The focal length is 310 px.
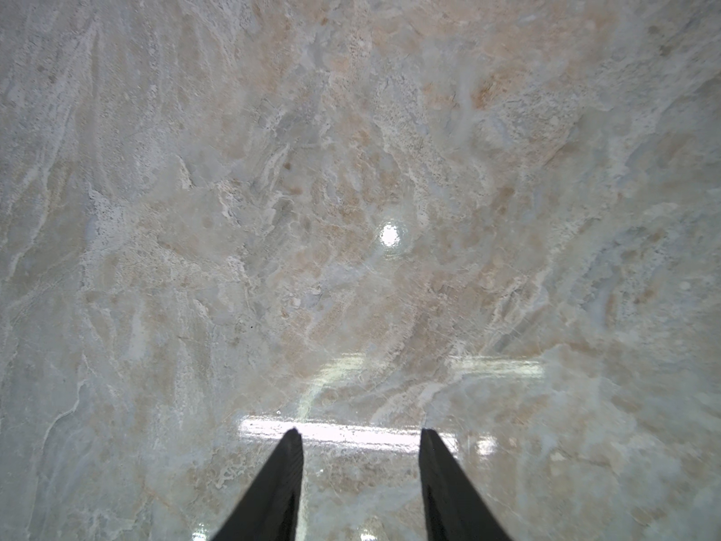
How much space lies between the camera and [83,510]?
0.252 m

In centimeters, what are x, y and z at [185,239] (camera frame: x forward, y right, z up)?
(23.3, -13.0, 2.2)

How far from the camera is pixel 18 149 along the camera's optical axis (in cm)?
25.8

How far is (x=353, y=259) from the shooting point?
21.0 centimetres

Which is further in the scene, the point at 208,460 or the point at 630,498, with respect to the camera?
the point at 208,460

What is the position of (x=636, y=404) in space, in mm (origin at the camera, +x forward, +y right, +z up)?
(181, 169, -76)

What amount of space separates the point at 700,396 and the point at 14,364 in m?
0.497

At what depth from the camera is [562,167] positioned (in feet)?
0.611

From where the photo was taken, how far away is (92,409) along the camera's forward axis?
0.249 metres

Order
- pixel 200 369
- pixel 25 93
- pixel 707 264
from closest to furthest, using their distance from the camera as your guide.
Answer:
pixel 707 264, pixel 200 369, pixel 25 93

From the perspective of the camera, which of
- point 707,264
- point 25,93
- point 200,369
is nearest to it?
point 707,264

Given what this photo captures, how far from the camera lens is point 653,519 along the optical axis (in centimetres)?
18.1

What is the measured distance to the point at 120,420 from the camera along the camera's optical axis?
0.245 metres

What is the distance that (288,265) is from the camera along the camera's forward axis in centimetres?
21.9

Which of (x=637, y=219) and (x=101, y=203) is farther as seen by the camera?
(x=101, y=203)

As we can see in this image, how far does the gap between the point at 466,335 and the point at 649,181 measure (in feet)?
0.456

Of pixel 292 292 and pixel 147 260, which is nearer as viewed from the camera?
pixel 292 292

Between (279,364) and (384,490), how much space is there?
0.357ft

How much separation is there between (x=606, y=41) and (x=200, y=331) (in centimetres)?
32.3

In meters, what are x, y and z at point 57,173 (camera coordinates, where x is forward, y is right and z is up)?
(0.251, -0.242, 0.072)

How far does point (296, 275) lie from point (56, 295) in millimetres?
203

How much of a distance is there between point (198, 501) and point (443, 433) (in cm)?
19.1

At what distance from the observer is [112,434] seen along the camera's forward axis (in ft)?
0.808
